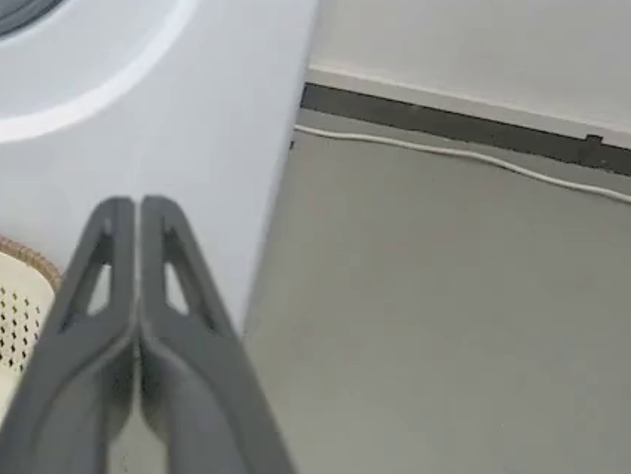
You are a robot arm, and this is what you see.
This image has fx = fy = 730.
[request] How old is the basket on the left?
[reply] Can't tell from the photo
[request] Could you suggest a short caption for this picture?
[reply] Gripper beside a white appliance
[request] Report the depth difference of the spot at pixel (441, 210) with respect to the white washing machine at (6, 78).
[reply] The spot at pixel (441, 210) sits 0.485m further back.
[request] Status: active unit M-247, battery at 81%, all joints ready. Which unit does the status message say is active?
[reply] The active unit is M-247.
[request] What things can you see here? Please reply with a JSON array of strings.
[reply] ["gripper", "white appliance", "basket", "cable", "floor", "wall"]
